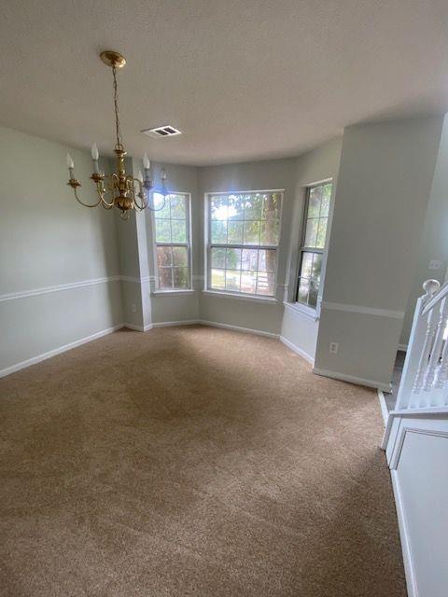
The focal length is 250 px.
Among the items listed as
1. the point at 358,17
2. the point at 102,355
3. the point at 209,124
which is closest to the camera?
the point at 358,17

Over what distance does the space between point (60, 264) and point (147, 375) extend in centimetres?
176

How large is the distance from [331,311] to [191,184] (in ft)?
8.90

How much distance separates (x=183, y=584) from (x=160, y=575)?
11 cm

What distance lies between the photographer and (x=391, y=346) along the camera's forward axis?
2480mm

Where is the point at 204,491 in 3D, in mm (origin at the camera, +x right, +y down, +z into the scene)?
(-114, 1151, 1515)

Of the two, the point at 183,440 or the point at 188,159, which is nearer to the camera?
the point at 183,440

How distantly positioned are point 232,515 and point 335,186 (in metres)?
2.82

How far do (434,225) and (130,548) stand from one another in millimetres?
4028

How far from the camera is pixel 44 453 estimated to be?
175cm

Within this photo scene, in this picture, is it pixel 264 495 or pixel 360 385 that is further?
pixel 360 385

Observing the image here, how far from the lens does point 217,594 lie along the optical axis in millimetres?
1078

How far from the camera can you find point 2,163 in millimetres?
2467

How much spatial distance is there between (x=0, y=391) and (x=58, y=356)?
731 millimetres

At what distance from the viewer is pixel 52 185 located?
2.91 meters

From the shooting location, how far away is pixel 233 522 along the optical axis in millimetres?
1352

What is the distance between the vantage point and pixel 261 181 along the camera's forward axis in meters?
3.45

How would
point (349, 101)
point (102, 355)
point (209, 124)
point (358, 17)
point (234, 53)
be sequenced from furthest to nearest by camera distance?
1. point (102, 355)
2. point (209, 124)
3. point (349, 101)
4. point (234, 53)
5. point (358, 17)

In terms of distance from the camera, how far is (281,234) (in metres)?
3.47

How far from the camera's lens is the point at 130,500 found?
4.77 ft

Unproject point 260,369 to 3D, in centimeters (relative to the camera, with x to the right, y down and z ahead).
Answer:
(42, 82, 292)

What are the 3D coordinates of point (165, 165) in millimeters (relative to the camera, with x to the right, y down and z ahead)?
(-835, -1904, 3629)

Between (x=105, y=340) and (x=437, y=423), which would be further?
(x=105, y=340)
